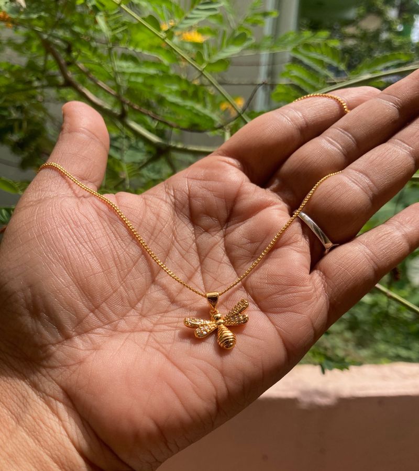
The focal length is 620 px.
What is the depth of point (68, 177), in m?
0.220
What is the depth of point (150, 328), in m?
0.208
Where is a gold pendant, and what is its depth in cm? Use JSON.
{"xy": [219, 322], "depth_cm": 20.4}
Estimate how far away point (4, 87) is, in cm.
26.4
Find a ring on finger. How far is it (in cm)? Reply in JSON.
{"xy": [318, 232], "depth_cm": 21.3}
